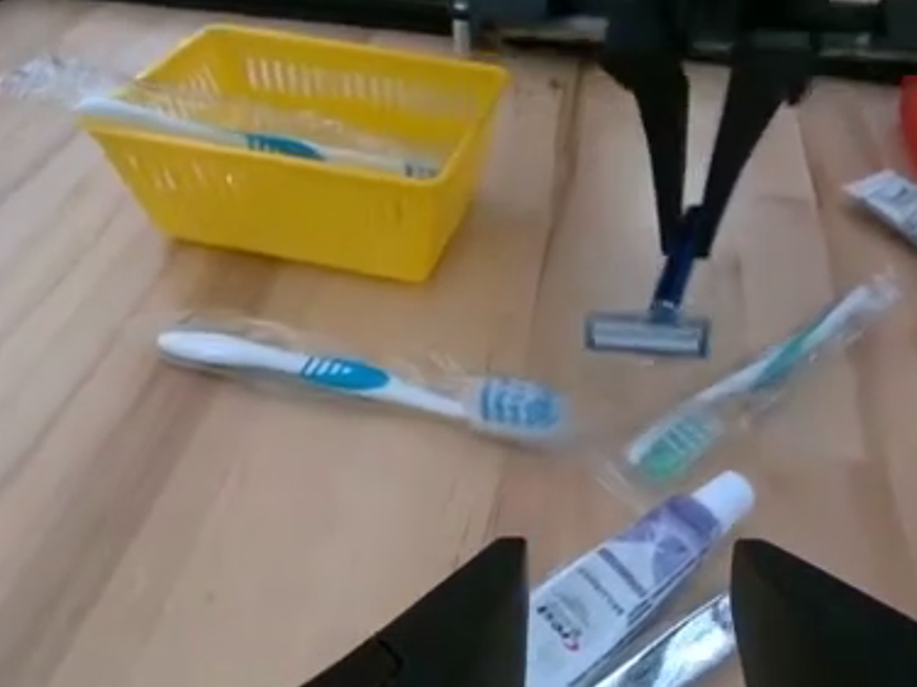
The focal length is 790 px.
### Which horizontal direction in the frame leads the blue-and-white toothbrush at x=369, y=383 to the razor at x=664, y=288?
Right

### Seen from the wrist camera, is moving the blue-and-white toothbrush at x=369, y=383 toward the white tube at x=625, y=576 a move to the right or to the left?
Right

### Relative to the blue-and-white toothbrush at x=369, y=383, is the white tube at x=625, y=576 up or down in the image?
Down

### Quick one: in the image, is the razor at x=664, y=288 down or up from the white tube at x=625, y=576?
Up

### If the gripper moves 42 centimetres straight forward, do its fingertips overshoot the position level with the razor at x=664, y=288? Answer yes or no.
Yes

